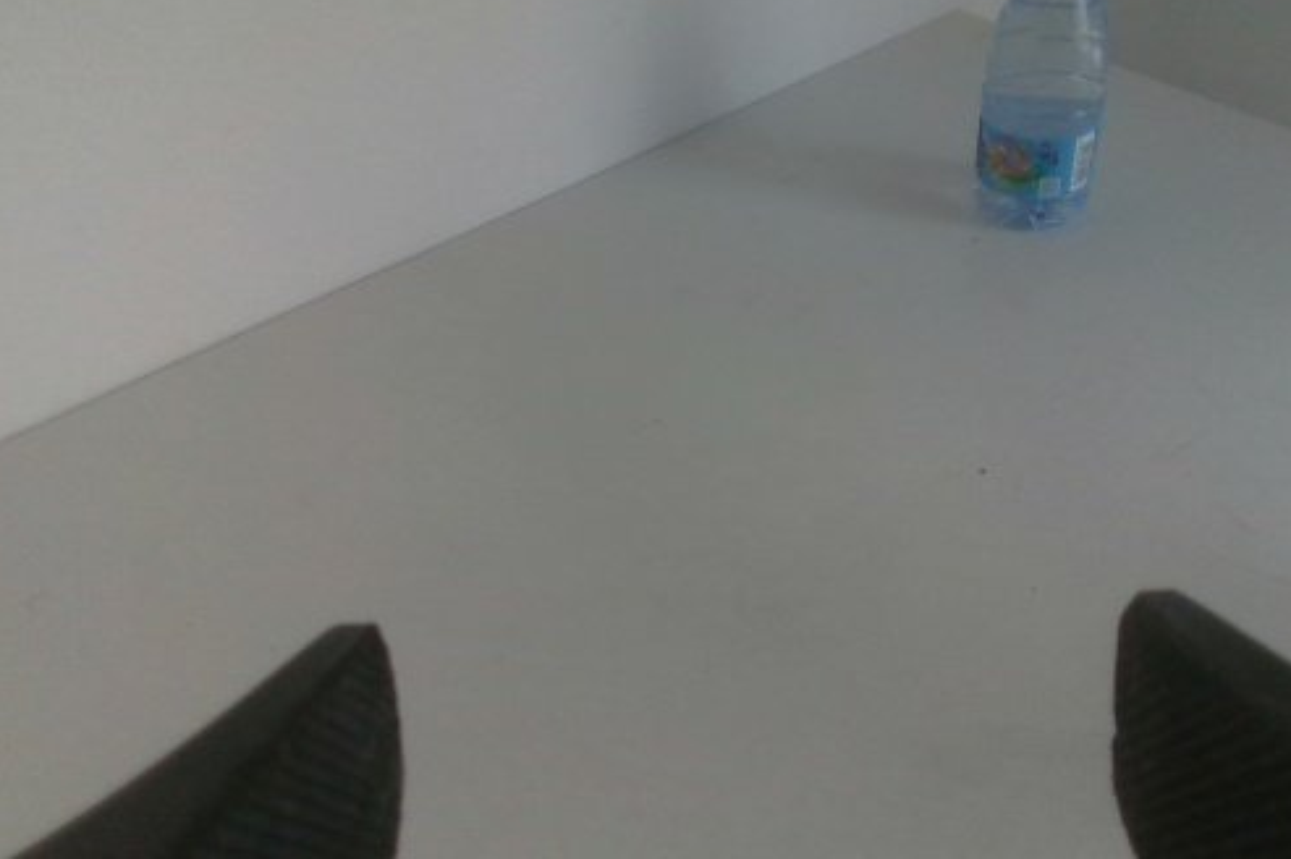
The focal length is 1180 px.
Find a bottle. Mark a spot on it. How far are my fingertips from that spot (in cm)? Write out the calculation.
Where the fingertips would meet: pixel (770, 697), depth ~ 11.9 cm
Bottle: pixel (1040, 87), depth ~ 61.5 cm
Forward = object depth - fingertip depth = 61.5 - 11.9 = 49.6 cm
Right of the fingertips ~ 15.7 cm
Down from the fingertips ~ -18.7 cm
Distance = sqrt(forward**2 + right**2 + down**2) = sqrt(49.6**2 + 15.7**2 + (-18.7)**2) = 55.3 cm
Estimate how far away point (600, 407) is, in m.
0.56
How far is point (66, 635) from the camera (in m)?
0.48
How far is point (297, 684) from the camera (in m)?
0.10
